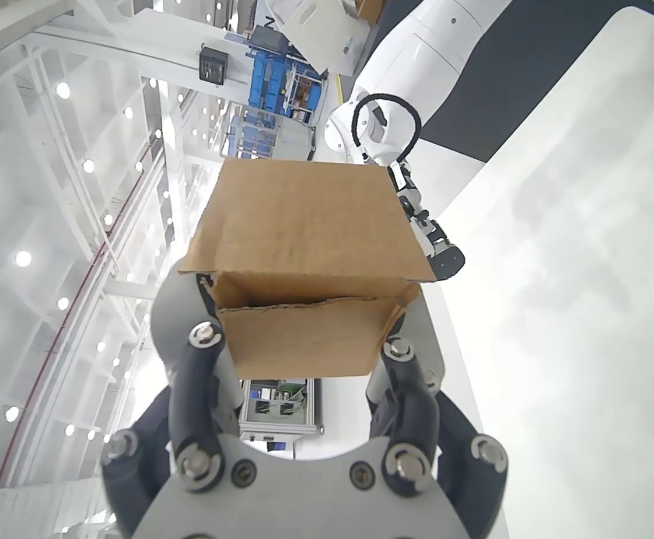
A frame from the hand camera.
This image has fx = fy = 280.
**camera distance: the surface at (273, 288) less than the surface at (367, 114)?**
yes

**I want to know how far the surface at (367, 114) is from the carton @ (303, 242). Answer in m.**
0.36 m

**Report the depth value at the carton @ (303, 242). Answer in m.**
0.10 m

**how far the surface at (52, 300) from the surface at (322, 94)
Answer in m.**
7.41 m

